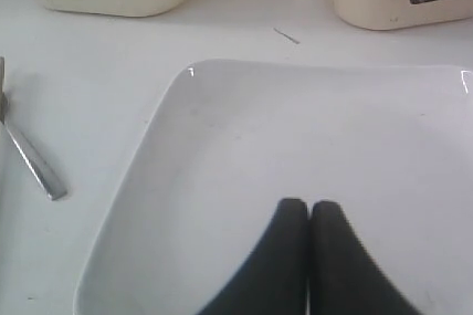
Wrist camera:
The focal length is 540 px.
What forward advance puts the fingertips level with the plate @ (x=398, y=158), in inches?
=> 9.1 in
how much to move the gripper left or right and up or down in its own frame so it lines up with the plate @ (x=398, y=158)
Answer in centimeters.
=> Right 6.4 cm / down 10.1 cm
